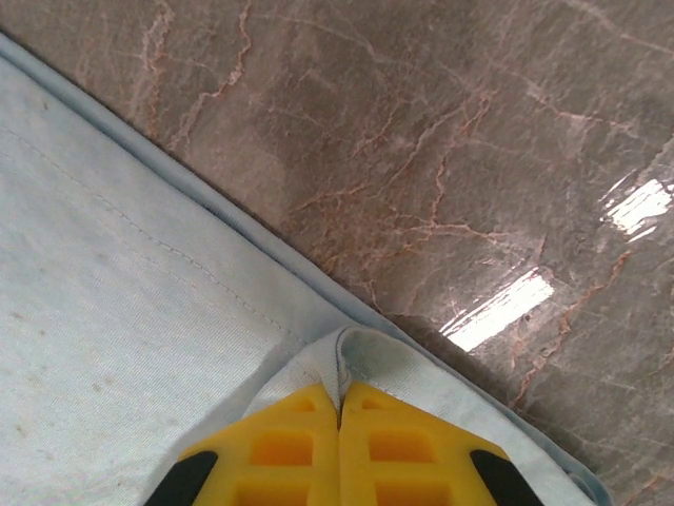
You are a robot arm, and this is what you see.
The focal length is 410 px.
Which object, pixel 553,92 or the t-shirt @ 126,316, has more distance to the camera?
The t-shirt @ 126,316.

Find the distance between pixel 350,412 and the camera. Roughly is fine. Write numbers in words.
Seventy-six millimetres.

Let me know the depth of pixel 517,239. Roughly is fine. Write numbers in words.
Ninety millimetres.

